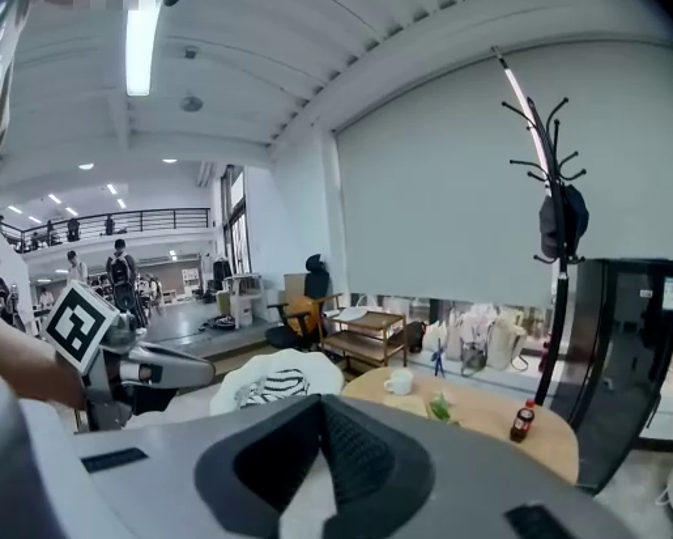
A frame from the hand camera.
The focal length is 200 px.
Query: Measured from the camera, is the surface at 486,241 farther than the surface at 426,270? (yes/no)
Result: no
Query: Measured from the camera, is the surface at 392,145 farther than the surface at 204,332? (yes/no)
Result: no
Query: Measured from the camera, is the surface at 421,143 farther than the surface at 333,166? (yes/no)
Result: no
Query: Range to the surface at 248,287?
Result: 9.9 feet
